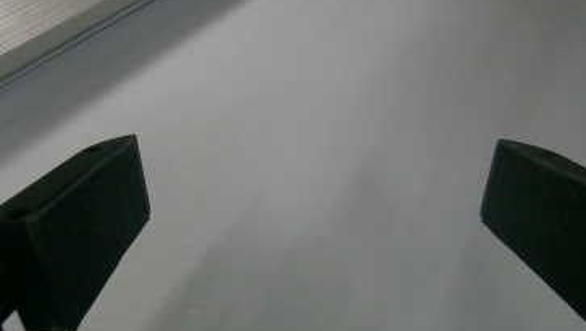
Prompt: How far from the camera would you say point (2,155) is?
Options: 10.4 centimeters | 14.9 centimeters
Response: 14.9 centimeters

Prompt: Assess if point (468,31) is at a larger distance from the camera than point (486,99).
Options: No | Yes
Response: Yes

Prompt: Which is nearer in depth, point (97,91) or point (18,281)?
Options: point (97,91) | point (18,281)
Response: point (18,281)

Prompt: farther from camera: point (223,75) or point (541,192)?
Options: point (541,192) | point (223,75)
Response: point (223,75)

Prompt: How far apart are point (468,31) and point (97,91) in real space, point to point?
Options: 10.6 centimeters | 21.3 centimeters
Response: 21.3 centimeters

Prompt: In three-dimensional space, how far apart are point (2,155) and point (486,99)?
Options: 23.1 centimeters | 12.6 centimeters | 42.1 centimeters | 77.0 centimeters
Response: 23.1 centimeters

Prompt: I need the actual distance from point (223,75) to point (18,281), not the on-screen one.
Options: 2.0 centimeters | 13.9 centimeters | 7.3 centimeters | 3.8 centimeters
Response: 13.9 centimeters

